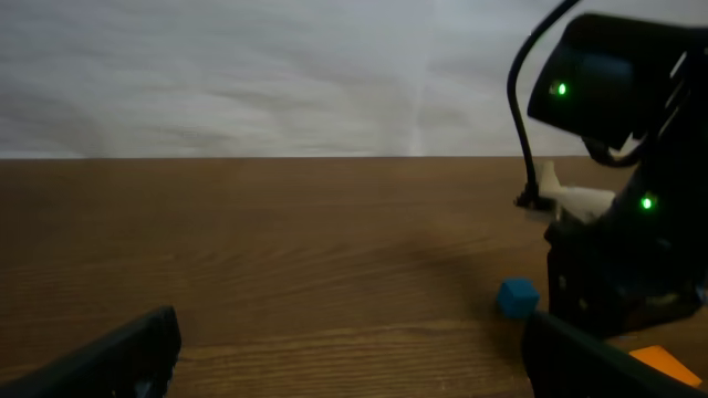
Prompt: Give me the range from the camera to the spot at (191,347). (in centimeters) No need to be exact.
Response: 29cm

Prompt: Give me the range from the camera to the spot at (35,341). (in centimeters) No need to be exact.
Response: 28cm

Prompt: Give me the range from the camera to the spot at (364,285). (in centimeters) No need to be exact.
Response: 36cm

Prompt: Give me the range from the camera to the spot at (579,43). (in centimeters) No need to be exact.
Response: 19cm

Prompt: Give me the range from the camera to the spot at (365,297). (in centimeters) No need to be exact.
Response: 35cm

